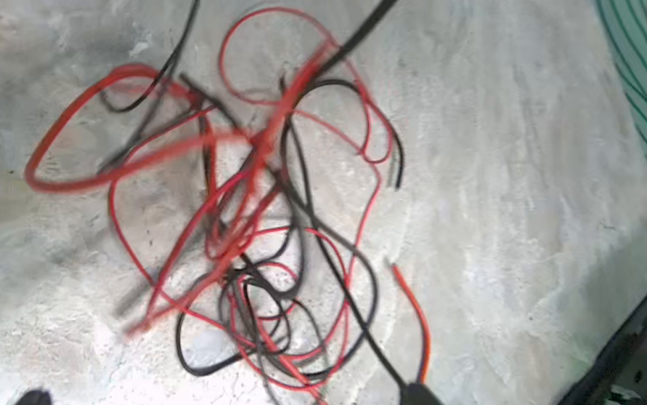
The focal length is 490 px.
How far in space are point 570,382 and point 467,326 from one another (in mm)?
124

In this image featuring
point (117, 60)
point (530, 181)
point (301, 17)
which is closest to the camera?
point (117, 60)

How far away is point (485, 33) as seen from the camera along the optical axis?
1.383 ft

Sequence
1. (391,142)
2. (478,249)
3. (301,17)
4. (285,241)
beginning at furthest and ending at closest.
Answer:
(478,249) > (391,142) > (301,17) > (285,241)

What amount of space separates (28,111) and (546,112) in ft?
1.392

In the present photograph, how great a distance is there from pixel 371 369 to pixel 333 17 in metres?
0.194

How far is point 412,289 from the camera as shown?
1.069ft

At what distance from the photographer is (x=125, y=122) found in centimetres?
20.8

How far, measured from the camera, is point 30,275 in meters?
0.178

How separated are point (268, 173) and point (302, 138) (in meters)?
0.032

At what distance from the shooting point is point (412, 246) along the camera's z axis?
329 mm

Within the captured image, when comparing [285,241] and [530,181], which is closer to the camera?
[285,241]

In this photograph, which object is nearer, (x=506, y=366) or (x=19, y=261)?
(x=19, y=261)

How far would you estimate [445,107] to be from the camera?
0.371 m

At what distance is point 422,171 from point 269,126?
0.126 meters

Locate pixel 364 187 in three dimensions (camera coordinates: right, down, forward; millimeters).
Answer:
(22, -10, 307)

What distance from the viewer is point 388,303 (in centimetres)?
31.0

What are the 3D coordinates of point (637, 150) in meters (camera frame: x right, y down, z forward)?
(0.316, -0.057, 0.583)

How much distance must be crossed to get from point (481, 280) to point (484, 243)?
0.024 m

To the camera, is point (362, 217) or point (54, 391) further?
point (362, 217)

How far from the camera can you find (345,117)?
303mm

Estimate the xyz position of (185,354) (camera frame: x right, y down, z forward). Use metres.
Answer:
(-0.063, 0.062, 0.220)

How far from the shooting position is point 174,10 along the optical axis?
229 mm
